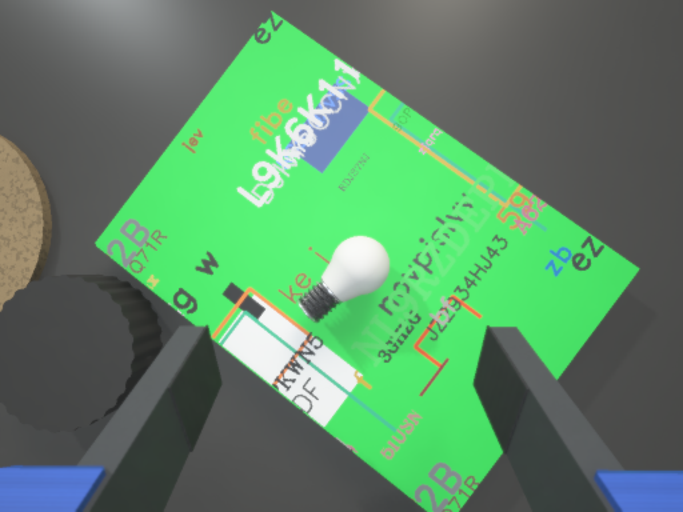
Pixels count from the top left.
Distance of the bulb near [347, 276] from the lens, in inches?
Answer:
4.1 inches
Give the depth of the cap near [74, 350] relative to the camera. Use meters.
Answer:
0.123 meters
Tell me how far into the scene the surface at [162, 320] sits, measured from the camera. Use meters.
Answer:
0.140 meters
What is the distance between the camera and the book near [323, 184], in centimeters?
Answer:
12.6 centimeters
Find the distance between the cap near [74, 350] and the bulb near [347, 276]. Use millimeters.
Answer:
111 millimeters
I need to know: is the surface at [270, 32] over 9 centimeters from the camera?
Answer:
yes
